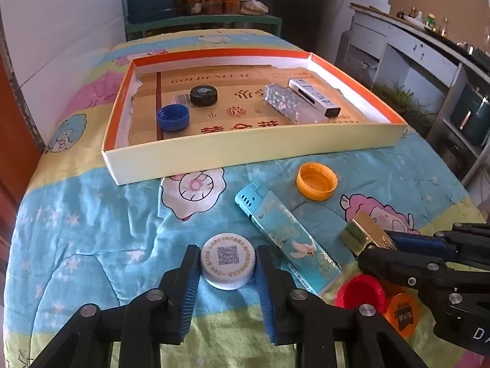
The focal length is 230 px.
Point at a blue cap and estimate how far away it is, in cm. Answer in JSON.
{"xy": [173, 117], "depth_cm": 19.7}
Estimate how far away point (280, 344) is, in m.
0.06
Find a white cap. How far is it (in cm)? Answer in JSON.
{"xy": [228, 265], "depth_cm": 11.1}
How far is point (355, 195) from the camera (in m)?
0.16
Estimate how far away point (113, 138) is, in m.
0.16
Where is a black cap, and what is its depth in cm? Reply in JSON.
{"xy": [203, 95], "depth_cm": 21.9}
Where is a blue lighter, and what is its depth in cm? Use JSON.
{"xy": [286, 234], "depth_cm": 12.7}
